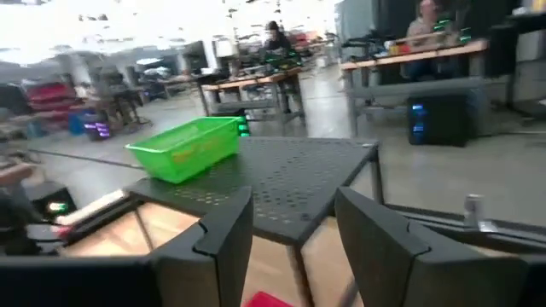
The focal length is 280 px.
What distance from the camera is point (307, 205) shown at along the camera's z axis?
27.6cm

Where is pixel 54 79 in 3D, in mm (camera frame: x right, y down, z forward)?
(-3732, -1243, 4707)

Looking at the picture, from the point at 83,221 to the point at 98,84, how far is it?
523.6 cm

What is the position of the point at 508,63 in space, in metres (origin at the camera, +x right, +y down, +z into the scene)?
(2.194, -0.822, 2.546)

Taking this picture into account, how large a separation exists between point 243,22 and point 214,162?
4556 mm

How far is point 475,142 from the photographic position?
2558 millimetres

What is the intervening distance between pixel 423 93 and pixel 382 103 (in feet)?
1.463

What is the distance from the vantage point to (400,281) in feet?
0.210

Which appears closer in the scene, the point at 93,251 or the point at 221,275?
the point at 221,275

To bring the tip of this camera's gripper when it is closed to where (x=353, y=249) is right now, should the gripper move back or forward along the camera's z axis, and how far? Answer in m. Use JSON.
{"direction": "back", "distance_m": 0.020}

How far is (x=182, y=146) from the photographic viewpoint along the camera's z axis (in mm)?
410

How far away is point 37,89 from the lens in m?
4.654

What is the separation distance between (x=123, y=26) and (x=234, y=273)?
5.882 m

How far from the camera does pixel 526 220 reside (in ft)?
5.133

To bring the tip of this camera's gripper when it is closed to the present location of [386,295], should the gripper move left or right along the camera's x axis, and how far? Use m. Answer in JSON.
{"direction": "right", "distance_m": 0.019}

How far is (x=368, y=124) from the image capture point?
3.614m

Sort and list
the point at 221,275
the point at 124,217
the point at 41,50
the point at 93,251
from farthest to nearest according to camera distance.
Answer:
the point at 41,50 → the point at 124,217 → the point at 93,251 → the point at 221,275

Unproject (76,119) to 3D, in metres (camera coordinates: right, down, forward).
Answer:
(-3.528, -0.584, 4.961)

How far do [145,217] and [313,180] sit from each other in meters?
0.490

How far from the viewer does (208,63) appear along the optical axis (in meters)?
4.130

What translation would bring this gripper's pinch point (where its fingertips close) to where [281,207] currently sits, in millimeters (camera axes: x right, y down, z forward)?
(0, 38, 171)

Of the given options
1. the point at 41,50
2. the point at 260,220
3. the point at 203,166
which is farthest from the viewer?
the point at 41,50

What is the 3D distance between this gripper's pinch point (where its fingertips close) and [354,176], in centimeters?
23.7

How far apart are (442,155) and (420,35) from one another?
117.6cm

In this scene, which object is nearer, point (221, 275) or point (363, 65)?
point (221, 275)

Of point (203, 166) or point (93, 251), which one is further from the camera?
point (93, 251)

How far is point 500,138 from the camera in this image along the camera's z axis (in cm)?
252.7
